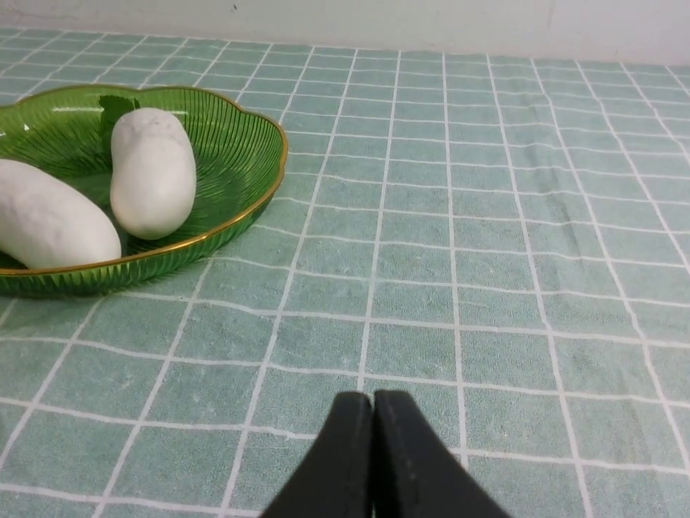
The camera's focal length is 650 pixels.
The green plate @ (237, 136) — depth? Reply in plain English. 48.8 cm or so.
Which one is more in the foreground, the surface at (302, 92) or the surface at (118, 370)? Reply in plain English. The surface at (118, 370) is in front.
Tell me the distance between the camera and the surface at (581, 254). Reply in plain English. Maybe 40.6 cm.
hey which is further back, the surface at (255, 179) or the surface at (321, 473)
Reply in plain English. That would be the surface at (255, 179).
